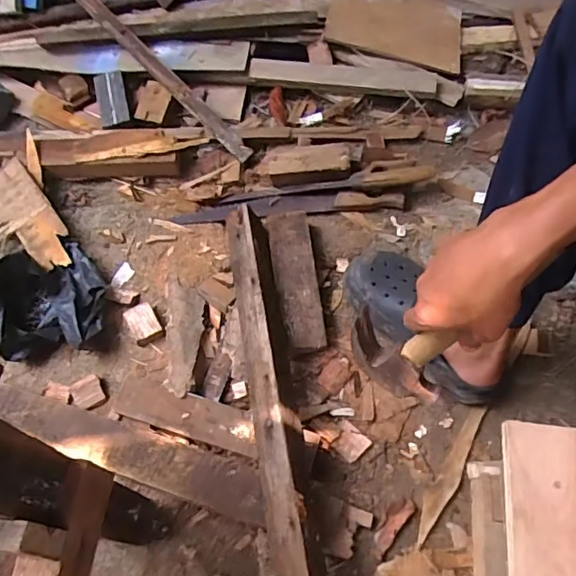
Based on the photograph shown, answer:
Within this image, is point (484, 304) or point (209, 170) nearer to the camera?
point (484, 304)

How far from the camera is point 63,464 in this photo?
1.461 ft

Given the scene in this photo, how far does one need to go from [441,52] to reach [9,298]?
87.9 cm

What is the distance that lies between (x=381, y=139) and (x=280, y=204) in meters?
0.221

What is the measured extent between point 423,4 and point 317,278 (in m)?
0.639

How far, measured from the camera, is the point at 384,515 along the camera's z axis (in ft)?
2.212

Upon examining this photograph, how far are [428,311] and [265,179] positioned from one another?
0.582 metres

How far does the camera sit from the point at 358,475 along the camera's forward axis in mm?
706

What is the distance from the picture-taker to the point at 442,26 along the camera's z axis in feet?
3.464

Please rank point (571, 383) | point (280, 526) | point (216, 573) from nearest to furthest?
point (280, 526)
point (216, 573)
point (571, 383)

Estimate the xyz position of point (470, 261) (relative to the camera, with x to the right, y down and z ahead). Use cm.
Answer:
(12.9, -1.9, 37.2)

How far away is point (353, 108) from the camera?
1002 millimetres

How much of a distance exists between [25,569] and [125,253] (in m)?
0.539

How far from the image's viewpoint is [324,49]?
995 millimetres

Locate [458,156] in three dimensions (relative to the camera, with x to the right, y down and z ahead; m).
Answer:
(0.305, -0.235, 0.947)

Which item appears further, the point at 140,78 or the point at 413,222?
the point at 140,78

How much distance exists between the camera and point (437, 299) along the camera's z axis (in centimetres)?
40.0

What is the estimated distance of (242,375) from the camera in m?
0.766

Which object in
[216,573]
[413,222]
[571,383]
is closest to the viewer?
[216,573]

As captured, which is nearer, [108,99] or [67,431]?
[67,431]

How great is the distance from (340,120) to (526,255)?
70.9 centimetres

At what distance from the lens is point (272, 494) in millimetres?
600

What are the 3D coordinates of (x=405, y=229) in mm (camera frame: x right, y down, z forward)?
(192, -95, 867)
